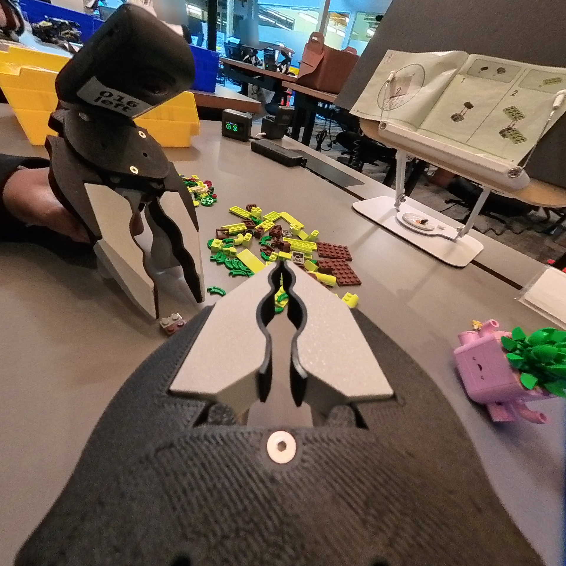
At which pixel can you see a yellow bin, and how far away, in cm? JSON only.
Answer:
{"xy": [30, 101], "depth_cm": 35.2}

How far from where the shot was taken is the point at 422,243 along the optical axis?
406 mm

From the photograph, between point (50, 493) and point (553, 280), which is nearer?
point (50, 493)

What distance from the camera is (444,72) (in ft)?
1.08

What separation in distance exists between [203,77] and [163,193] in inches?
31.75

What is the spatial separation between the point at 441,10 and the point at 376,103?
0.425ft

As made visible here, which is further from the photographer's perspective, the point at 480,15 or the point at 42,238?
the point at 480,15

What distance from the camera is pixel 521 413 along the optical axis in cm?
17.5

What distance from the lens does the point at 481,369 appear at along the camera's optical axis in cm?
19.5

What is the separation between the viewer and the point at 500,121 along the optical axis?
0.29m

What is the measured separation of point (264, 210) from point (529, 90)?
0.35 metres

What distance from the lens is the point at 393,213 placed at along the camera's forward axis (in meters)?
0.48

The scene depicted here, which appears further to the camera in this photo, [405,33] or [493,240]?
[493,240]

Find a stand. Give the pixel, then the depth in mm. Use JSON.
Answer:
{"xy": [451, 154], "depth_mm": 313}

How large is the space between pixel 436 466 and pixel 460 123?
422 millimetres

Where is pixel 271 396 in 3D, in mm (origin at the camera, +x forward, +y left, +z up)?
(174, 8, -83)

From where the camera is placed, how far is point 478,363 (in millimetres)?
198

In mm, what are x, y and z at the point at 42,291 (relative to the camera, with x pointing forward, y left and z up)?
(199, 201, -7)

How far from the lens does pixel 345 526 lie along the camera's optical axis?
0.04m
